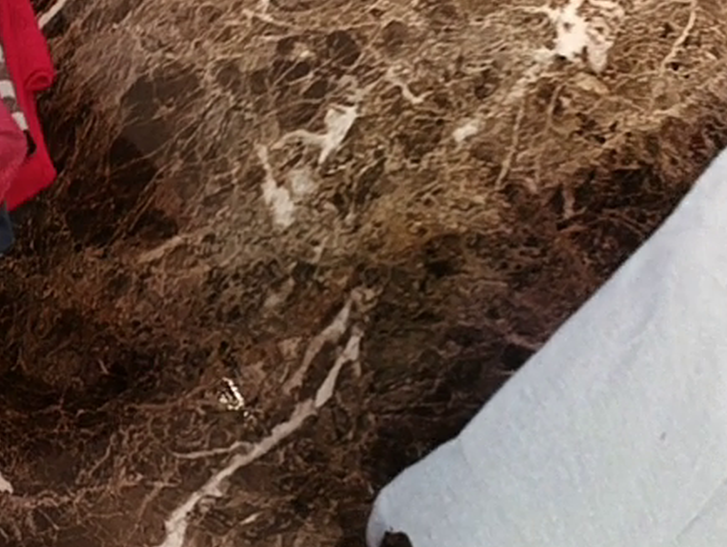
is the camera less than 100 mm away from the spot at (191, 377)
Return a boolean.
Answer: False
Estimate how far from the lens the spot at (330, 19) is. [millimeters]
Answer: It's 180 mm away.
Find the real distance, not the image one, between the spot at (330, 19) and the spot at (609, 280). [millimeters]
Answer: About 126 mm.
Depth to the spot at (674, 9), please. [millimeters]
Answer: Estimated at 178 mm.
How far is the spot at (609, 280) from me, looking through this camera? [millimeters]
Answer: It's about 174 mm away.
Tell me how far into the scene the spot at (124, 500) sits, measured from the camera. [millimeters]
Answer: I'd estimate 174 mm.
